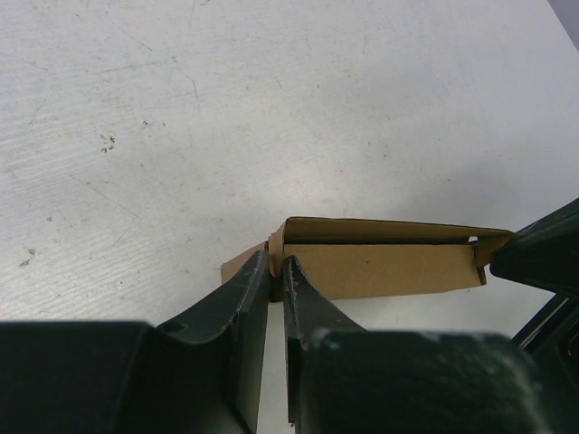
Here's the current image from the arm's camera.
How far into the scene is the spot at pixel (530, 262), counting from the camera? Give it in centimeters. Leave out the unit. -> 17.0
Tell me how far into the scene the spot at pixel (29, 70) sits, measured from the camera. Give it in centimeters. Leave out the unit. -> 21.0
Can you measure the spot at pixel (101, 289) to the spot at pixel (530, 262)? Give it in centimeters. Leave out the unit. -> 22.1
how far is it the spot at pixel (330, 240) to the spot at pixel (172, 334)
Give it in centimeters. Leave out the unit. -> 10.7
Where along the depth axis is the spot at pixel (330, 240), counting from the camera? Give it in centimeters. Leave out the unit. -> 16.5
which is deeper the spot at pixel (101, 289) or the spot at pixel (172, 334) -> spot at pixel (101, 289)
